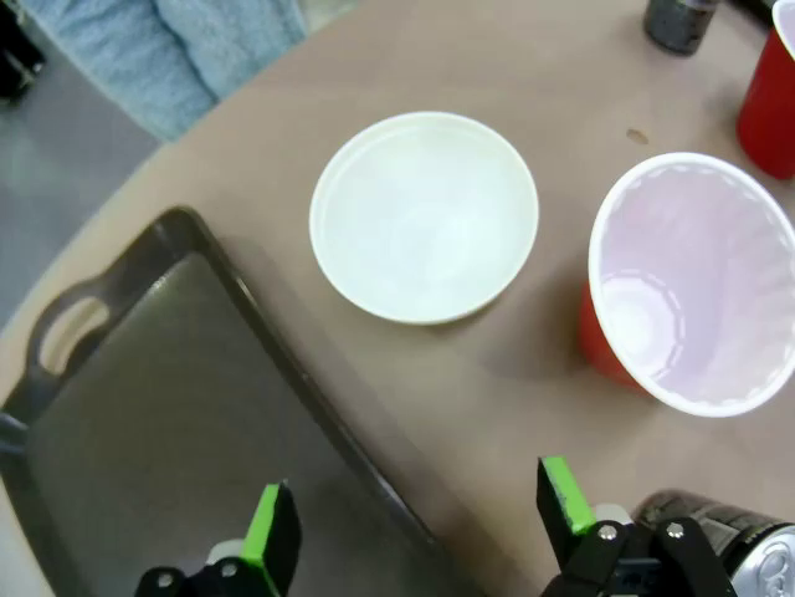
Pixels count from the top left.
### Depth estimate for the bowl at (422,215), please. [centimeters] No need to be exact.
Around 25 cm.

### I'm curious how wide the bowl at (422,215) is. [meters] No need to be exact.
Somewhere near 0.12 m.

